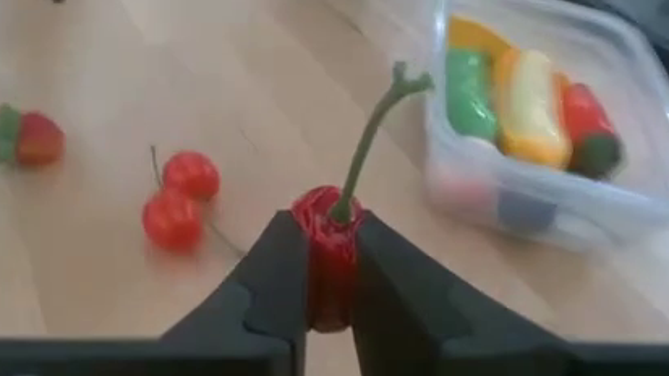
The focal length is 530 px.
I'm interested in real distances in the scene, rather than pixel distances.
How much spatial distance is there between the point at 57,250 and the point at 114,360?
201mm

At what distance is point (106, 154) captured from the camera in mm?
248

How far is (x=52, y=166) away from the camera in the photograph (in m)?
0.23

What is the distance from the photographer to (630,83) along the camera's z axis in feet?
1.10

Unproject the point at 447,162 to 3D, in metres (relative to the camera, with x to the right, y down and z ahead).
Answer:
(0.049, -0.011, 0.239)

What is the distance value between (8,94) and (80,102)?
0.04 metres

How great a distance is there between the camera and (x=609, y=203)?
9.13 inches

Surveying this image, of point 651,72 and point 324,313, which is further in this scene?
point 651,72

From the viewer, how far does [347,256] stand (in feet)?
0.31

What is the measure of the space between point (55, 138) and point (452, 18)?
0.797 feet

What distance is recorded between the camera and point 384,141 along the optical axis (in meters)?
0.30

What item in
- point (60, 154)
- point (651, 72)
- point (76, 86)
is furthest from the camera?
point (651, 72)

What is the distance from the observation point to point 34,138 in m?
0.23

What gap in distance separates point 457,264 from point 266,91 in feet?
0.48

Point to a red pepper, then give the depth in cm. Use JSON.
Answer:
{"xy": [324, 239], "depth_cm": 9.7}

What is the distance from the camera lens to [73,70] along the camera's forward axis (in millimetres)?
286

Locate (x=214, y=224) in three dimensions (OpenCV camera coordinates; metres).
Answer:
(-0.055, 0.016, 0.236)

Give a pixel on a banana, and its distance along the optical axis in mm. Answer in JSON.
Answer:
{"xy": [528, 107], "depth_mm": 295}

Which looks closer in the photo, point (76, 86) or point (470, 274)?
point (470, 274)
